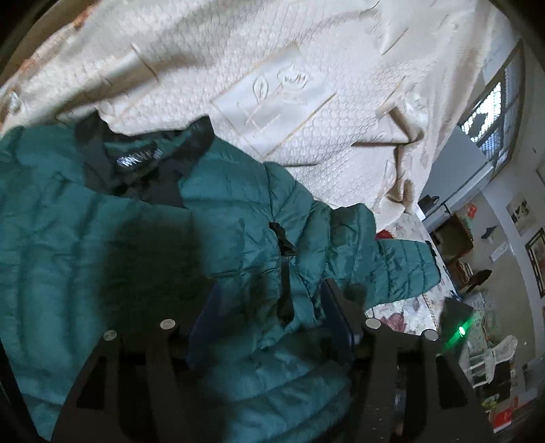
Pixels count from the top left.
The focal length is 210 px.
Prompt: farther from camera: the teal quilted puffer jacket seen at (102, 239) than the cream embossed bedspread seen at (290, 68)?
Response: no

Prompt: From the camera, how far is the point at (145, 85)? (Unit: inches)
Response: 6.9 in

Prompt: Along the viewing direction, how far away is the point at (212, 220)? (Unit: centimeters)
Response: 20.2 cm

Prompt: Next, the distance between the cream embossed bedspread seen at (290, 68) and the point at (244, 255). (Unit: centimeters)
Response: 28.0 cm

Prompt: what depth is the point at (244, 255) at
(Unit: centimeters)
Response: 20.4 cm

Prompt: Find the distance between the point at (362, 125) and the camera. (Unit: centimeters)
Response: 30.4 cm

